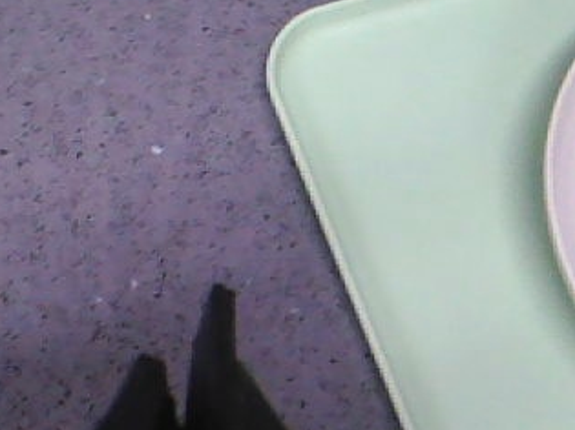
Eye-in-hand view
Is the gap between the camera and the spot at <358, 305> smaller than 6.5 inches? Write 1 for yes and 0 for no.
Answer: 0
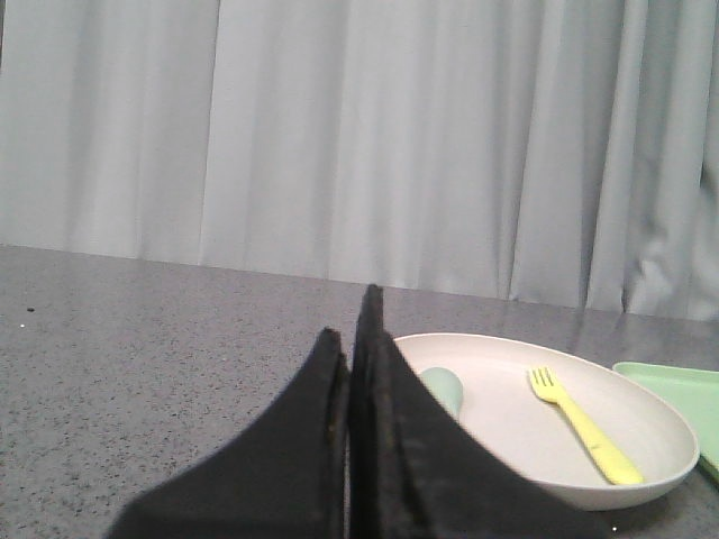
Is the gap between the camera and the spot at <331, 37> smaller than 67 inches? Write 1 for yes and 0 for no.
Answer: 1
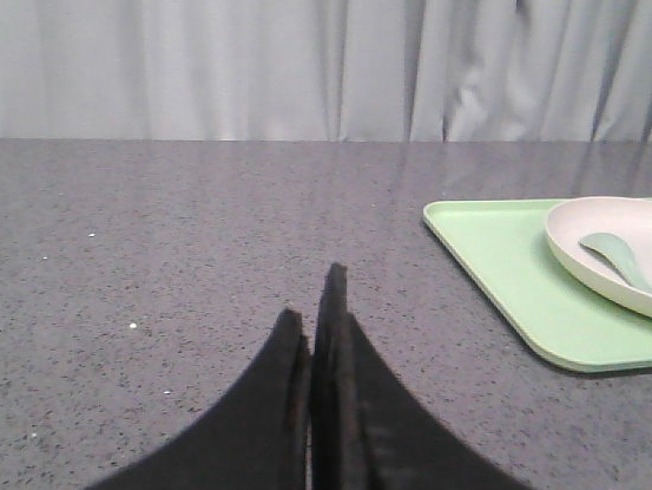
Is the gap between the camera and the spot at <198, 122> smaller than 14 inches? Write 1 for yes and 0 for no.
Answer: 0
